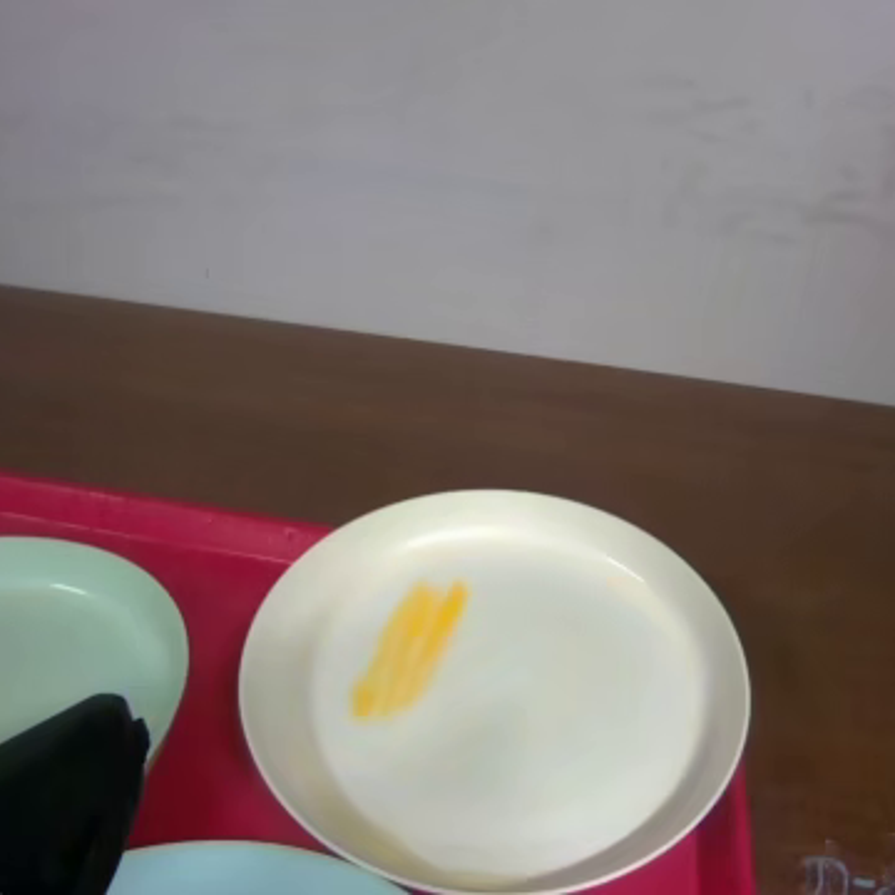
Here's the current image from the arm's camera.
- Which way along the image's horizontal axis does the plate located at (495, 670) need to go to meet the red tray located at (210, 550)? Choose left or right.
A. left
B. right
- A
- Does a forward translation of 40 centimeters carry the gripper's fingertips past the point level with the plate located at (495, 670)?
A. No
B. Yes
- B
